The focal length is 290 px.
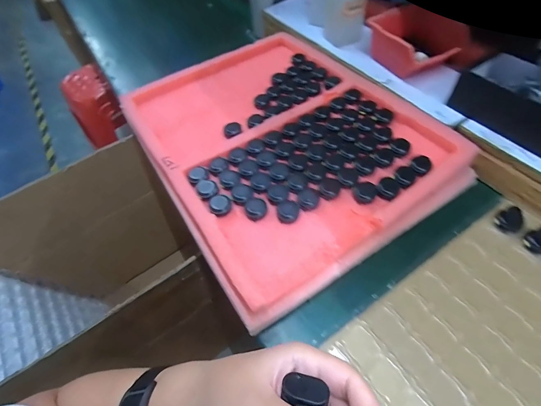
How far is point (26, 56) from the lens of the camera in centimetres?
194.3

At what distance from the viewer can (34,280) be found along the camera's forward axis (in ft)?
2.71

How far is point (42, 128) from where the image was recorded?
1.67 m

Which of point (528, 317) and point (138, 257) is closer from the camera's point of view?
point (528, 317)

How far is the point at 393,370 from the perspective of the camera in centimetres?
29.5

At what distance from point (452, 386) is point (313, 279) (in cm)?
16.4

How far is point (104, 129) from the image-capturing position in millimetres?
1284

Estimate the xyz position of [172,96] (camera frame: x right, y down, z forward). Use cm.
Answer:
(-17.8, -19.3, 52.9)

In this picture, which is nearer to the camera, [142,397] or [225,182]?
[142,397]

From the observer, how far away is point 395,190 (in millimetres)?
372

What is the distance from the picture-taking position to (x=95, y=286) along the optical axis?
971mm

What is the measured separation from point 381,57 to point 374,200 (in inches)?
10.43

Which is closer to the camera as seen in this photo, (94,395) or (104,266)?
(94,395)

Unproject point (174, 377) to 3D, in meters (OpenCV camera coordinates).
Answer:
(-0.080, 0.144, 0.242)

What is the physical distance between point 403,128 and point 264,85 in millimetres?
249

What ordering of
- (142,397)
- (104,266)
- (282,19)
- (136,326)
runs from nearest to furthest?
(142,397) < (136,326) < (282,19) < (104,266)

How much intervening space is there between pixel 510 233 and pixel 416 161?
0.14 m

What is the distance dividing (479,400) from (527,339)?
0.09 meters

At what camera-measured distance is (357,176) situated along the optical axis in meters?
0.39

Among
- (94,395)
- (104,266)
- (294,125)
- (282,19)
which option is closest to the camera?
(94,395)

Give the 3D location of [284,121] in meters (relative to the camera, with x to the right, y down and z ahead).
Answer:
(0.022, -0.129, 0.460)

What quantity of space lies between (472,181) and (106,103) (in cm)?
127.3

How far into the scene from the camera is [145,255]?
40.60 inches
